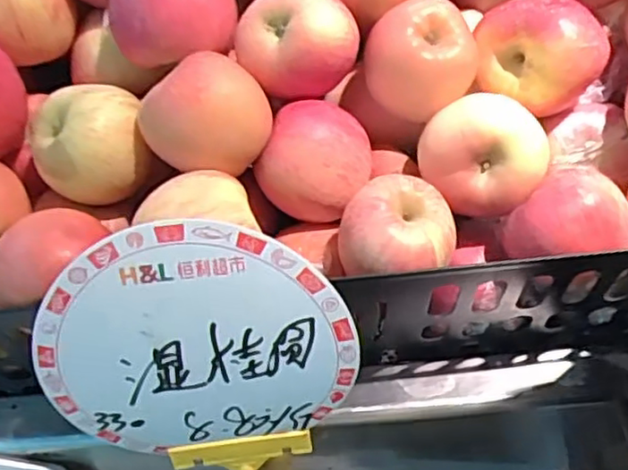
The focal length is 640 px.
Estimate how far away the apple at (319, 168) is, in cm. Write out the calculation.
Opposite edges: (312, 99), (312, 223)
Real size ≈ 7.7 cm
Size in the image = 223 - 99 = 124 px
Depth = focal length × real size / size in the image = 640 × 7.7 / 124 = 39.7 cm
